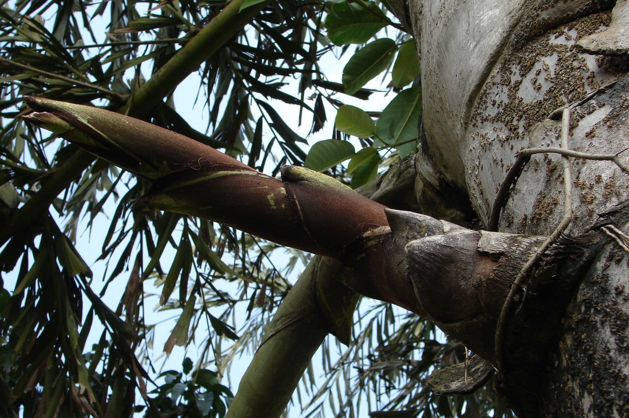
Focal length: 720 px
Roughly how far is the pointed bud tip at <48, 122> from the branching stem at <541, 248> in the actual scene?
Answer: I get 72.2 cm.
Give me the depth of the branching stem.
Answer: Looks like 94.4 cm.
